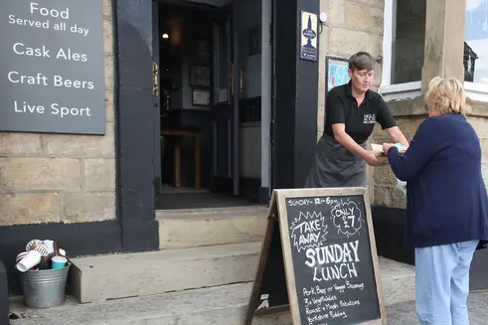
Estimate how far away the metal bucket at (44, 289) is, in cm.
324.4
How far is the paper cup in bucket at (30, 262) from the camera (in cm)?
320.8
